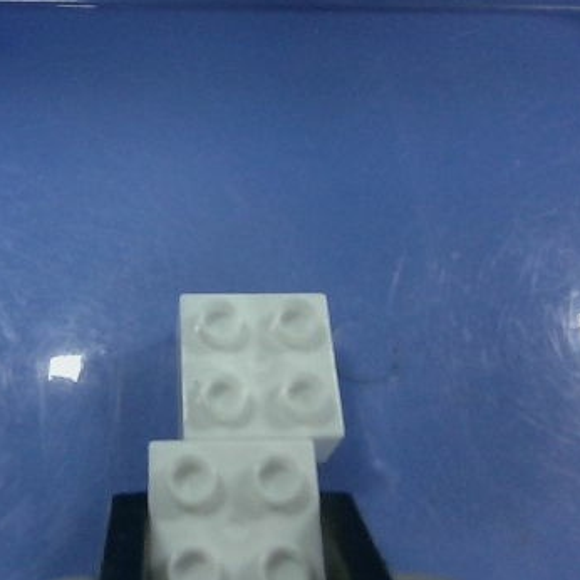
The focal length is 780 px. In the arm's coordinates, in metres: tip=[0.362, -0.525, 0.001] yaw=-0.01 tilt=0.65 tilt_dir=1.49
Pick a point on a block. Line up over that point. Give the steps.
Block: pixel (235, 554)
Where the gripper would land: (233, 547)
Error right in the picture: about -0.003 m
Error up in the picture: about -0.005 m
Picture right, in the arm's axes = (cos(yaw), sin(yaw)) = (cos(-0.01), sin(-0.01)) = (1.000, -0.010)
Picture up, in the arm's axes = (-sin(yaw), cos(yaw)) = (0.010, 1.000)
Move = error right * picture right + error up * picture up = -0.003 * (1.000, -0.010) + (-0.005) * (0.010, 1.000) = (-0.003, -0.005) m
Target = tip + move = (0.362, -0.525) + (-0.003, -0.005) = (0.359, -0.530) m
Distance to move = sqrt((-0.003)^2 + (-0.005)^2) = 0.006 m
Lined up to begin with (within 0.02 m)? 0.006 < 0.02, so yes
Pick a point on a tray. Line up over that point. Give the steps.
Tray: pixel (91, 94)
Where the gripper would land: (233, 547)
Error right in the picture: about -0.034 m
Error up in the picture: about 0.122 m
Picture right, in the arm's axes = (cos(yaw), sin(yaw)) = (cos(-0.01), sin(-0.01)) = (1.000, -0.010)
Picture up, in the arm's axes = (-sin(yaw), cos(yaw)) = (0.010, 1.000)
Move = error right * picture right + error up * picture up = -0.034 * (1.000, -0.010) + 0.122 * (0.010, 1.000) = (-0.033, 0.122) m
Target = tip + move = (0.362, -0.525) + (-0.033, 0.122) = (0.329, -0.403) m
Distance to move = sqrt((-0.033)^2 + 0.122^2) = 0.126 m
Lined up to begin with (within 0.02 m)? 0.126 >= 0.02, so no
